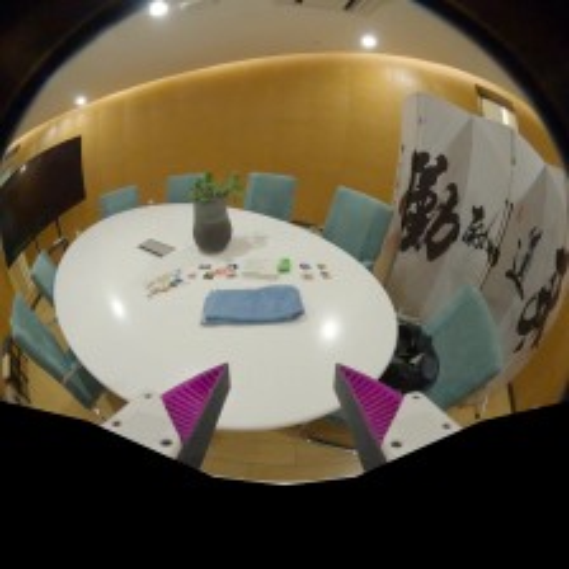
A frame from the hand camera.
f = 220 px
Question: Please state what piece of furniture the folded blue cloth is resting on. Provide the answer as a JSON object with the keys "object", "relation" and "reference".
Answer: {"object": "folded blue cloth", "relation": "on", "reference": "white table"}

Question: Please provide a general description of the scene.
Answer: The photo shows a meeting room with a large white oval table surrounded by teal chairs. A plant in a dark vase, a folded blue cloth and several small items lie on the table. A dark screen stands on the left, and a white folding screen with black calligraphy stands on the right.

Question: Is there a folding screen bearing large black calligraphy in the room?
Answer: Yes, on the right side.

Question: What distance is there between the potted plant at column 212, row 219 and the white table at column 128, row 318? (Unit: mm)
Answer: 581 mm.

